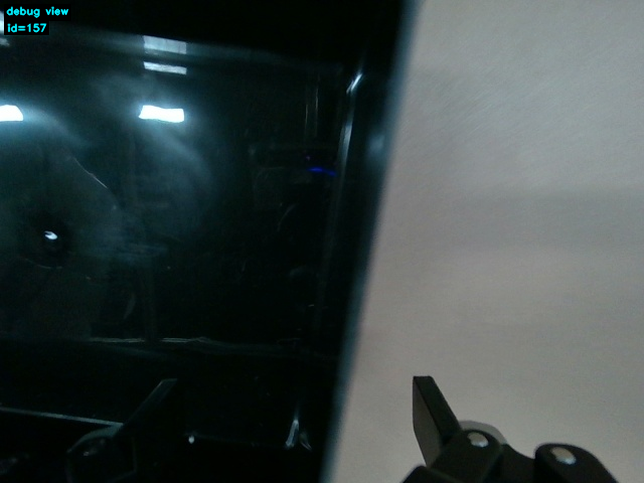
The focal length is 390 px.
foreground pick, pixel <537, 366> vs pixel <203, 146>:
pixel <203, 146>
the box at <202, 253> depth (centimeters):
20.6
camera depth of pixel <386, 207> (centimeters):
20.9
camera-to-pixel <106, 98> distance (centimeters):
19.0
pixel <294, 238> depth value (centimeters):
20.7
